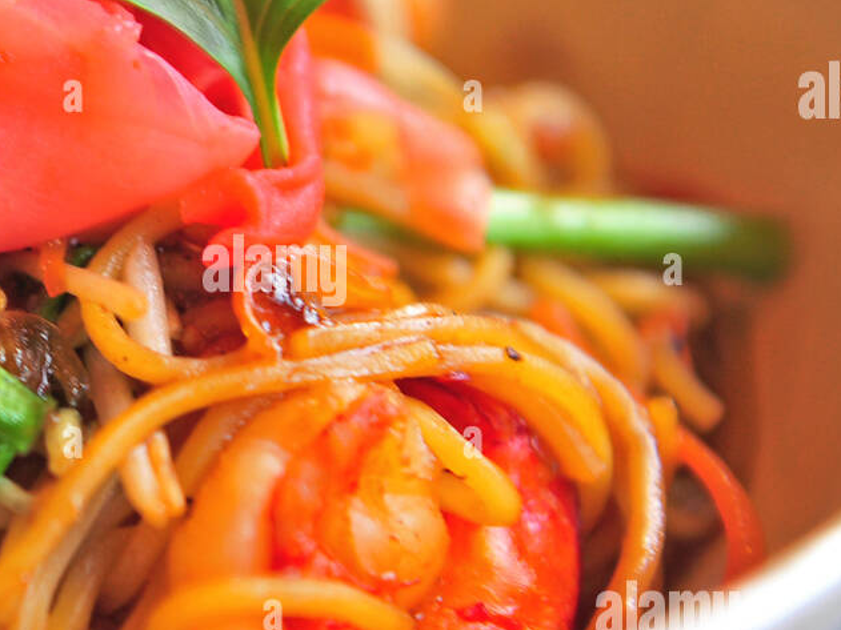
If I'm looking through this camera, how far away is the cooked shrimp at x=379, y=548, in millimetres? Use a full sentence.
In camera coordinates, the cooked shrimp at x=379, y=548 has a depth of 233 mm.

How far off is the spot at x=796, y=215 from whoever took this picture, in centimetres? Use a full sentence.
The spot at x=796, y=215 sits 28.7 cm from the camera.

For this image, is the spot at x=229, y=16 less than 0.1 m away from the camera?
no

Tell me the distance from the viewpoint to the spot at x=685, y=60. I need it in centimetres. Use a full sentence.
Measured from the camera, the spot at x=685, y=60 is 30.8 cm away.

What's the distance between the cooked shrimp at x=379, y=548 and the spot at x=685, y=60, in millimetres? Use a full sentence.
As the crow flies, the cooked shrimp at x=379, y=548 to the spot at x=685, y=60 is 101 mm.

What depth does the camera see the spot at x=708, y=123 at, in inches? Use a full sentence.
The spot at x=708, y=123 appears at a camera distance of 12.0 in.

